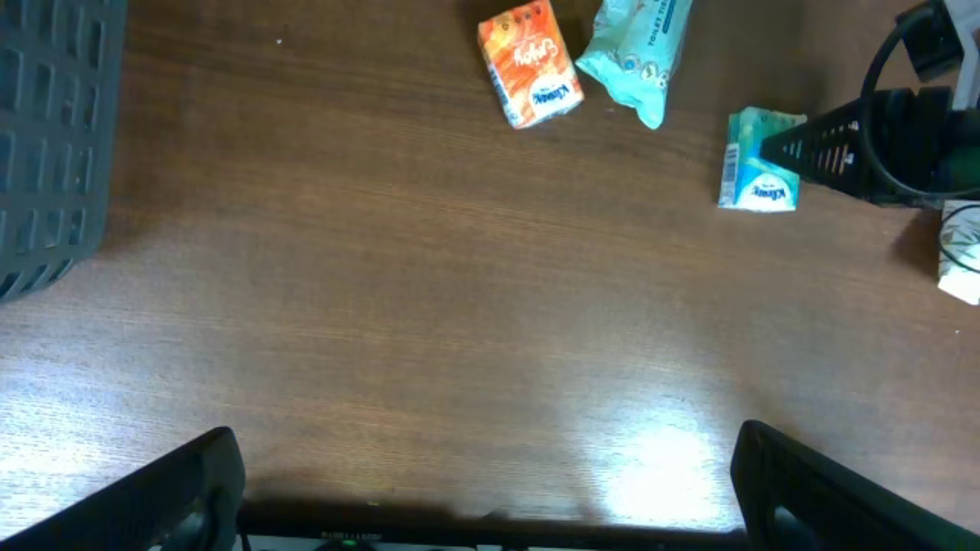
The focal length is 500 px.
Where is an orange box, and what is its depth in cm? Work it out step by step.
Pixel: (522, 45)
Endpoints: (491, 78), (566, 50)
Apparent size = √((566 − 491)² + (78 − 50)²) = 80 px
Actual size ≈ 5.5 cm
Distance = focal length × actual size ÷ apparent size = 500 × 5.5 ÷ 80 = 34.4 cm
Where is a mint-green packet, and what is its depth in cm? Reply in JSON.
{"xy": [760, 185], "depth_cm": 37.9}
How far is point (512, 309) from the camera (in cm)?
39.3
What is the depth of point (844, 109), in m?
0.316
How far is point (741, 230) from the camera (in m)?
0.414
